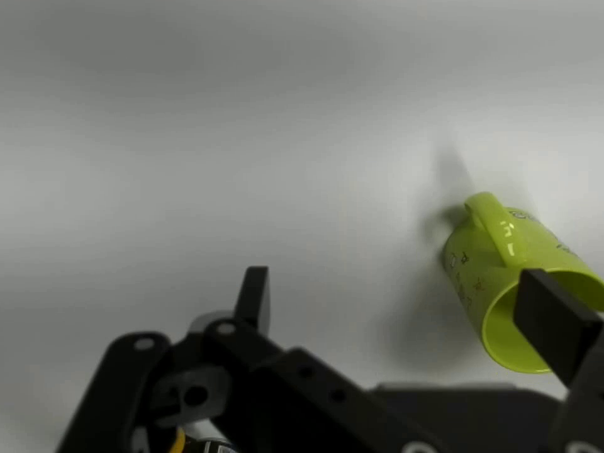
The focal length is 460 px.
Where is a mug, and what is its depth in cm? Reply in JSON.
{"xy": [473, 274], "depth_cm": 31.8}
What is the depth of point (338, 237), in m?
0.374
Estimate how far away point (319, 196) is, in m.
0.358
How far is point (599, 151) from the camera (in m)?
0.343
